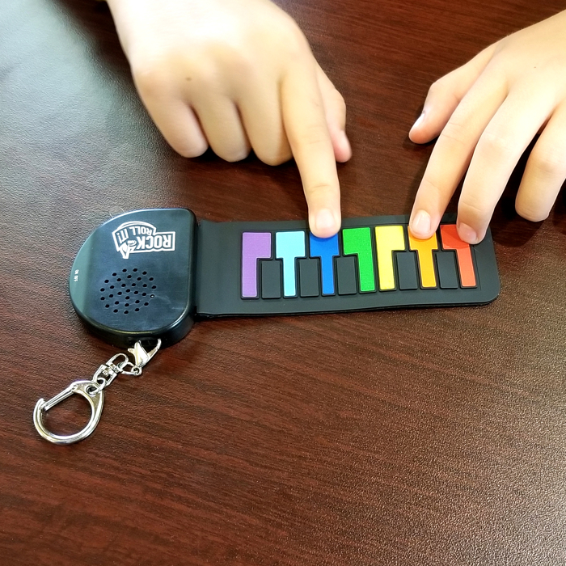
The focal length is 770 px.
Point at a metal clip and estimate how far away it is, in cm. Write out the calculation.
Location: (91, 393)
Endpoints: (41, 435), (159, 340)
Size in the image = √((159 - 41)² + (435 - 340)²) = 151 px
Actual size ≈ 5.8 cm
Distance = focal length · actual size / size in the image = 770 · 5.8 / 151 = 29.6 cm
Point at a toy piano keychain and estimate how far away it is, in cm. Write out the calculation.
Location: (253, 280)
Endpoints: (75, 306), (492, 247)
Size in the image = √((492 - 75)² + (306 - 247)²) = 421 px
Actual size ≈ 17.0 cm
Distance = focal length · actual size / size in the image = 770 · 17.0 / 421 = 31.1 cm
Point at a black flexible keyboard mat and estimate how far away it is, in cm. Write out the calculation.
Location: (339, 268)
Endpoints: (196, 270), (496, 268)
Size in the image = √((496 - 196)² + (270 - 268)²) = 300 px
Actual size ≈ 12.2 cm
Distance = focal length · actual size / size in the image = 770 · 12.2 / 300 = 31.3 cm
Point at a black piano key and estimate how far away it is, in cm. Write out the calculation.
Location: (309, 278)
Endpoints: (307, 259), (310, 296)
Size in the image = √((310 - 307)² + (296 - 259)²) = 37 px
Actual size ≈ 1.5 cm
Distance = focal length · actual size / size in the image = 770 · 1.5 / 37 = 31.2 cm
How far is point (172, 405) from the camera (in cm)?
29.1
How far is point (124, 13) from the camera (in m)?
0.348
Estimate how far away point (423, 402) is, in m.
0.291
